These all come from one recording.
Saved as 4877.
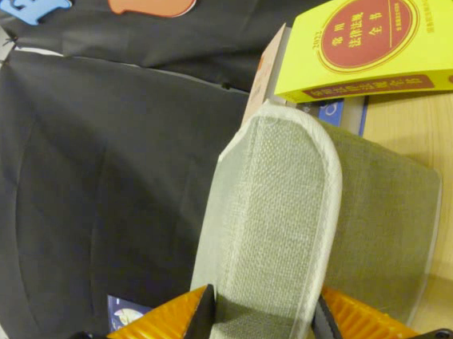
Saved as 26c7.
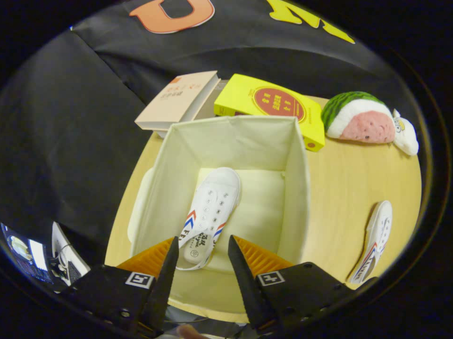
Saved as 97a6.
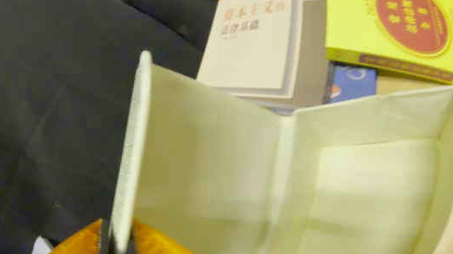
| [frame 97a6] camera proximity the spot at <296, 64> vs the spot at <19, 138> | the spot at <296, 64> |
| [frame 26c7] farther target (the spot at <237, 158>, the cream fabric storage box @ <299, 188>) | the spot at <237, 158> |
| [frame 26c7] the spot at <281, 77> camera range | 0.421 m |
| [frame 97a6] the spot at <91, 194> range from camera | 0.799 m |
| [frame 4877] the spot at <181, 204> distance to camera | 0.983 m |
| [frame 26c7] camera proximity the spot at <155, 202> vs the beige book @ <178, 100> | the spot at <155, 202> |
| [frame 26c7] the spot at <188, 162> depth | 0.283 m |
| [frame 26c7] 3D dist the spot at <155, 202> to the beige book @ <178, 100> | 0.296 m |
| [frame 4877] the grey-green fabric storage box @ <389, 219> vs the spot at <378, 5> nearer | the grey-green fabric storage box @ <389, 219> |
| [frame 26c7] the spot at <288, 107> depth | 0.314 m |
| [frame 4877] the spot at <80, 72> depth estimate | 0.868 m |
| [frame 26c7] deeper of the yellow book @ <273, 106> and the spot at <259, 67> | the spot at <259, 67> |
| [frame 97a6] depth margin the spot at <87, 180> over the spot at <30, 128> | 0.168 m |
